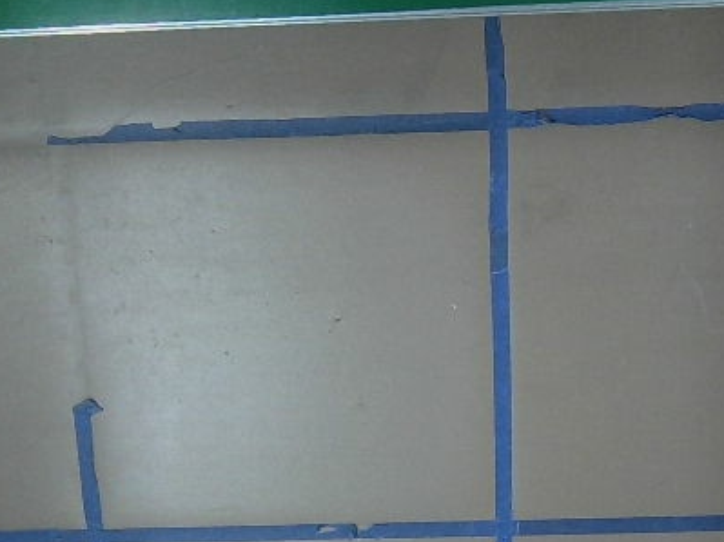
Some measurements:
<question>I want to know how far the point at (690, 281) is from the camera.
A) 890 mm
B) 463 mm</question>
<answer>B</answer>
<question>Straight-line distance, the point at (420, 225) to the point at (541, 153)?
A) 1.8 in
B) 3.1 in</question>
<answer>B</answer>
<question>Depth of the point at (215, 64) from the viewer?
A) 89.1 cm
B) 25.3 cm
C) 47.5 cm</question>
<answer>C</answer>
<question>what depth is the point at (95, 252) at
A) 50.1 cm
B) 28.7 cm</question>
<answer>A</answer>
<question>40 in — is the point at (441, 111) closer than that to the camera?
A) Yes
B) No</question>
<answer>A</answer>
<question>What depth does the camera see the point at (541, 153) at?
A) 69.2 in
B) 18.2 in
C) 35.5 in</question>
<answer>B</answer>
